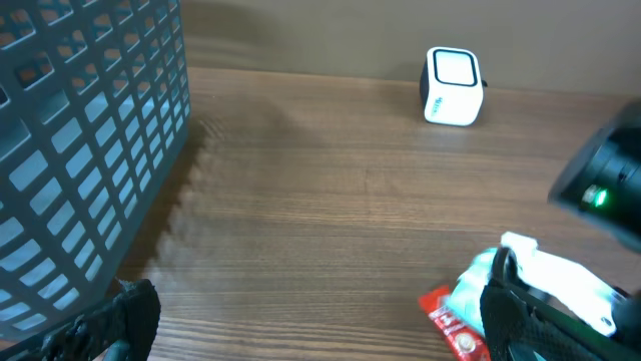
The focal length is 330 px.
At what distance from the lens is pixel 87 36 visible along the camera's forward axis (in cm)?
22.3

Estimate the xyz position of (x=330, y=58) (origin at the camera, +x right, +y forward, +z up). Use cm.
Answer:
(1.7, 64.3, 24.3)

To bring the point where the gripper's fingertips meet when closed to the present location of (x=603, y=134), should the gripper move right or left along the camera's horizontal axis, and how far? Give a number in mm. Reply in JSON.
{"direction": "right", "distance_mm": 147}

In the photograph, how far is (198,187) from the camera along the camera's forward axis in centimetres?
41.5

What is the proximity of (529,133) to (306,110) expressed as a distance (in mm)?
387

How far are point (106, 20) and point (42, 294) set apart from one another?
20.6 centimetres

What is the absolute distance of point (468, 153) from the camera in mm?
504

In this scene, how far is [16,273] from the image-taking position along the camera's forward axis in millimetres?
197

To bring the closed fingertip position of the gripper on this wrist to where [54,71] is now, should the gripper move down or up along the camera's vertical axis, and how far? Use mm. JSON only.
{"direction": "up", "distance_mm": 101}

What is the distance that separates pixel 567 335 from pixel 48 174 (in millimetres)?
263

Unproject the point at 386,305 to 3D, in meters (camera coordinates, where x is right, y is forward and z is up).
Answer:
(0.064, 0.319, -0.122)

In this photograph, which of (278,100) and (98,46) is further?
(278,100)

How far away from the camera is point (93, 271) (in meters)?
0.269

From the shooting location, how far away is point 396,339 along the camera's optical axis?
0.296 metres

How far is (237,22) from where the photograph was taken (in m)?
0.599

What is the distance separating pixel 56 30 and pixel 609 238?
58.3cm

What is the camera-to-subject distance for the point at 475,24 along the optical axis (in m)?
0.594

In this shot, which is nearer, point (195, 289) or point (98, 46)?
point (98, 46)

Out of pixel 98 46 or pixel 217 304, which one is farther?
pixel 217 304

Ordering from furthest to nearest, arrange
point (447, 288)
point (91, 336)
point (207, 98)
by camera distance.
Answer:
point (207, 98) → point (447, 288) → point (91, 336)

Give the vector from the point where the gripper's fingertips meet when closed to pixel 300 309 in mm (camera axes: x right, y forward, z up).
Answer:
(-18, 215, -88)

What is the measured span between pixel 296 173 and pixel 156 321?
35.4 centimetres

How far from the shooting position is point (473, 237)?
0.387 metres

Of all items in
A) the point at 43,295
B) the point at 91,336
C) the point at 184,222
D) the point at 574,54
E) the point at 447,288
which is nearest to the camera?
the point at 91,336

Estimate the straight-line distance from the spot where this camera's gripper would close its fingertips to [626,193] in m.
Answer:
0.168

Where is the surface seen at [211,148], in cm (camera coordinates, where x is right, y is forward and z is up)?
(-15.9, 47.1, 4.7)

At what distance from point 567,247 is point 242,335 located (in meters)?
0.383
